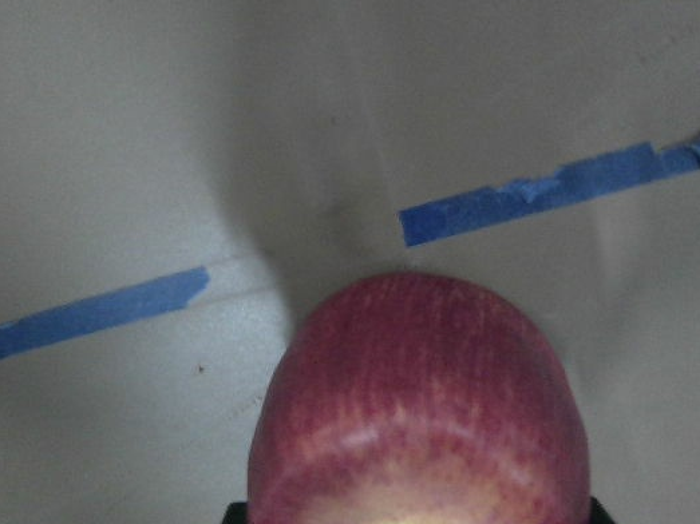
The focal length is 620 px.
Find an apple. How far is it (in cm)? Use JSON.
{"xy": [419, 485], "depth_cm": 12.0}
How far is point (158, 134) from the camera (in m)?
0.14
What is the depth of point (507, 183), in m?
0.14
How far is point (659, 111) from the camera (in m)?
0.14
